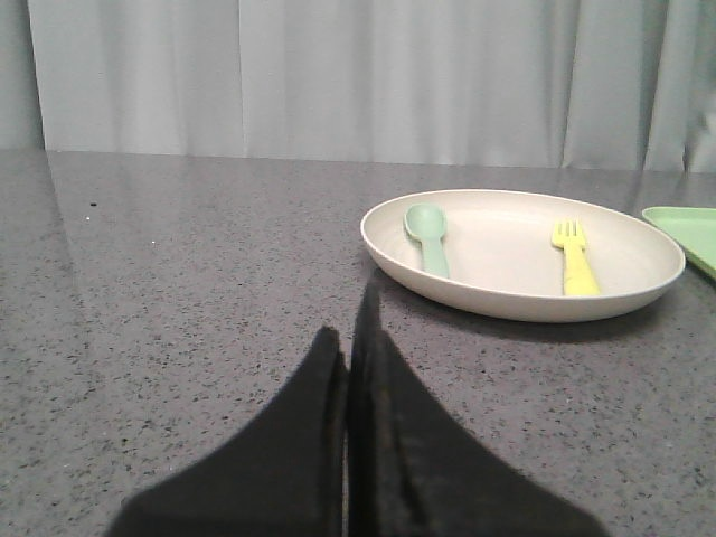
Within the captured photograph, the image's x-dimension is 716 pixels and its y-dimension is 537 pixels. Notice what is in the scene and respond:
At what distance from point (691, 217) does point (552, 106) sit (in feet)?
0.860

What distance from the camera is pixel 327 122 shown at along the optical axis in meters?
0.751

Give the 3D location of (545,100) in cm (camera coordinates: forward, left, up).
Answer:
(72.8, -24.6, 18.9)

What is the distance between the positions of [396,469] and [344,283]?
0.319 m

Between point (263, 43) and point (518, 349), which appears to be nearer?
point (518, 349)

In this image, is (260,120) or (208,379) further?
(260,120)

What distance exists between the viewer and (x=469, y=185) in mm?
663

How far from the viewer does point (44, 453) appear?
0.228 m

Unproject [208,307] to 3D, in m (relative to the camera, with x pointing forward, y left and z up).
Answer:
(0.353, 0.097, -0.041)

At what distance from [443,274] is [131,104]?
1.885ft

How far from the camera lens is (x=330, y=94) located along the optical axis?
0.737 m

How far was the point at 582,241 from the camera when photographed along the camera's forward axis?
17.54 inches

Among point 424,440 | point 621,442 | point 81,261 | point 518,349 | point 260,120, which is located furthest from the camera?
point 260,120

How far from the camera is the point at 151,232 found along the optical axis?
1.585ft

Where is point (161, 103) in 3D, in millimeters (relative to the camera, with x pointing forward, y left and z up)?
(755, 270, 192)

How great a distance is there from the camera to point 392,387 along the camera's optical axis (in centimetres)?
9.2

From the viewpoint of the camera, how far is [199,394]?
26.7 cm

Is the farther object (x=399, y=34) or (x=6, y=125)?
(x=6, y=125)

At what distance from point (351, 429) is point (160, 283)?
31.0 cm

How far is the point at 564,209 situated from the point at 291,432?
45.2cm

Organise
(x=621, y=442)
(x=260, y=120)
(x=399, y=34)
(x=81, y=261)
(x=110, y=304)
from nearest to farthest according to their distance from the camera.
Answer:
(x=621, y=442), (x=110, y=304), (x=81, y=261), (x=399, y=34), (x=260, y=120)

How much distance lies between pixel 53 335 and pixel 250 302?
0.113m

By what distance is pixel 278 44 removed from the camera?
71.7cm
